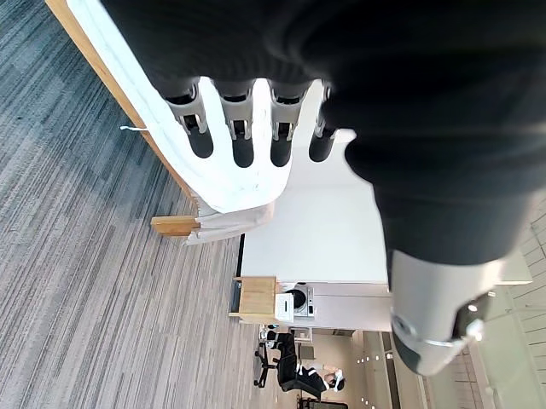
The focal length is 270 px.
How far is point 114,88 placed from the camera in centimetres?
59.6

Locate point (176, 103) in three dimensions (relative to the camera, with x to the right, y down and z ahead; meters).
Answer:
(-0.044, -0.050, 0.115)

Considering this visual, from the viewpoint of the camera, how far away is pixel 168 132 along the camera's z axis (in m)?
0.652

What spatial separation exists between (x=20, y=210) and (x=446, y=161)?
898 mm

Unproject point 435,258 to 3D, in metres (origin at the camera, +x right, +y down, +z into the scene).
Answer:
(0.042, 0.011, 0.073)

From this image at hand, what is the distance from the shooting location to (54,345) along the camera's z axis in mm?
731

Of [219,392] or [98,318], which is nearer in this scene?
[98,318]

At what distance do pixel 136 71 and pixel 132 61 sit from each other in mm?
19

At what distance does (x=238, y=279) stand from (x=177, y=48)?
83.14 inches

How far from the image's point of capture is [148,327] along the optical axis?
111.2 centimetres

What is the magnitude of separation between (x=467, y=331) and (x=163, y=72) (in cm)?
12.8

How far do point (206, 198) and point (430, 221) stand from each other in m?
0.817

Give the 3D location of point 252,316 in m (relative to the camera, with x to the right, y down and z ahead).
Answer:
(-0.196, 0.732, 2.017)

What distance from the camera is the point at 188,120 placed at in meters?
0.135

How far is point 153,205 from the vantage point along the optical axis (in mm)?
1158

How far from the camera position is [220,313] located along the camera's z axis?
1.819 metres

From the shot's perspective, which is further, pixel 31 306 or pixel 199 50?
pixel 31 306

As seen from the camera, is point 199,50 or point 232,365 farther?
point 232,365

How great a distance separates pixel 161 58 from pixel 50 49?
989mm

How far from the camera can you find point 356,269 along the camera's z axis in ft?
7.293

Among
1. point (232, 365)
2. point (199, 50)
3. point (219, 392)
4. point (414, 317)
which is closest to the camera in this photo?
point (199, 50)

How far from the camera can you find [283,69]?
0.073 m

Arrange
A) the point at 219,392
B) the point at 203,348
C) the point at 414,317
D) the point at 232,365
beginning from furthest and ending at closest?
the point at 232,365 > the point at 219,392 > the point at 203,348 > the point at 414,317
